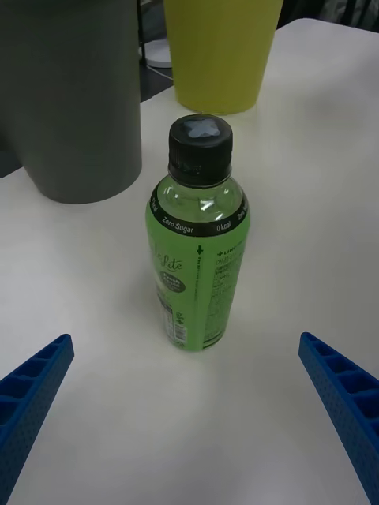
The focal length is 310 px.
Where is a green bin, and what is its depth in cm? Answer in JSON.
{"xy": [221, 55], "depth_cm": 46.5}
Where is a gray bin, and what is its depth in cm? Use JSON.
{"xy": [79, 102], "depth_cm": 30.7}
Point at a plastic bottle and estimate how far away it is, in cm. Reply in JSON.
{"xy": [197, 252], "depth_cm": 16.8}
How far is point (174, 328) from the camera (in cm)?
25.7
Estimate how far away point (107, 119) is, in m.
0.34
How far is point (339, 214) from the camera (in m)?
0.40
